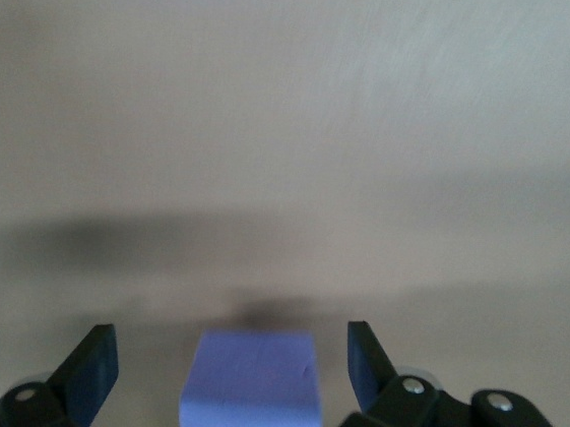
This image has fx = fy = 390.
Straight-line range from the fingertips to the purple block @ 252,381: 2.2 centimetres.
